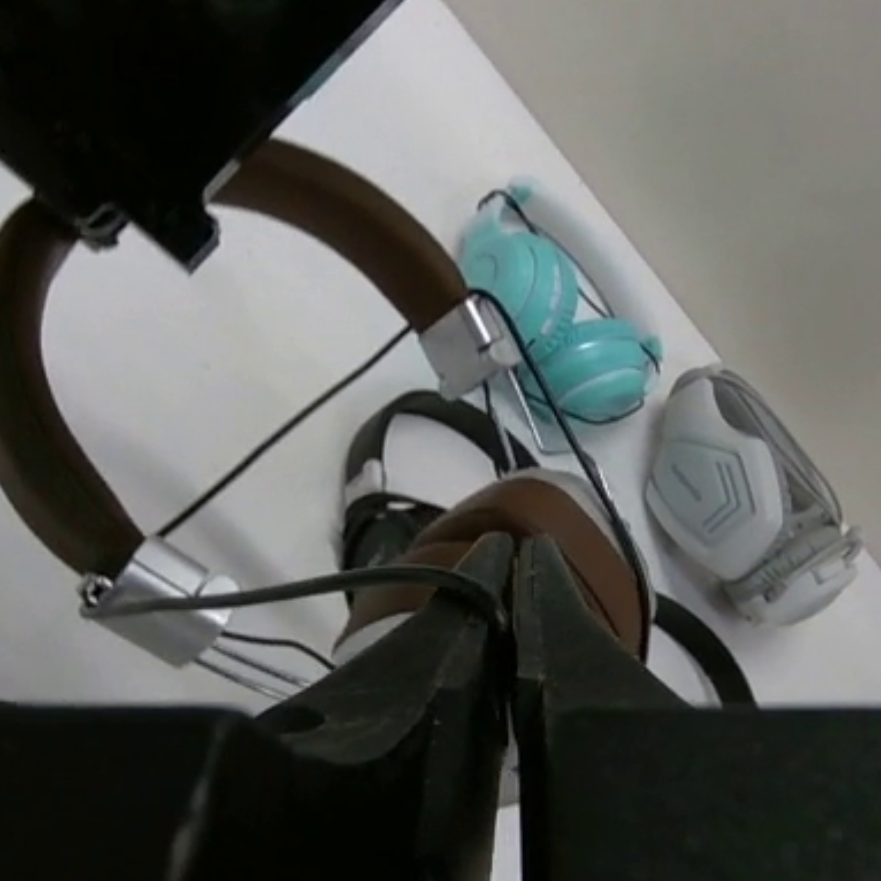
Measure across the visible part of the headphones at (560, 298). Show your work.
Actual span ≈ 17.8 cm
Opposite edges: (485, 197), (640, 405)
Span in pixels = √((640 − 485)² + (405 − 197)²) = 259 px
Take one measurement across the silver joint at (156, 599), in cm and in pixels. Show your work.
Actual span ≈ 2.4 cm
Opposite edges: (131, 643), (183, 553)
Span in pixels = √((183 − 131)² + (643 − 553)²) = 104 px
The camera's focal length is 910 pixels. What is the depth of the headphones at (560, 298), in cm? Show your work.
Distance from the camera = focal length × actual span ÷ span in pixels = 910 × 17.8 ÷ 259 = 62.5 cm
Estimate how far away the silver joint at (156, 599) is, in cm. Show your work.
Distance from the camera = focal length × actual span ÷ span in pixels = 910 × 2.4 ÷ 104 = 21.0 cm
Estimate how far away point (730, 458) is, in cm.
61.4
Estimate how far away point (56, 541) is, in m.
0.205
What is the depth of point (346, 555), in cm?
45.3
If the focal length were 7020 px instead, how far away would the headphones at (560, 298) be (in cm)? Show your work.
Distance from the camera = focal length × actual span ÷ span in pixels = 7020 × 17.8 ÷ 259 = 482.5 cm
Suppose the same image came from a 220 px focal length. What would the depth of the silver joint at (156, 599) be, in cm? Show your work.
Distance from the camera = focal length × actual span ÷ span in pixels = 220 × 2.4 ÷ 104 = 5.1 cm
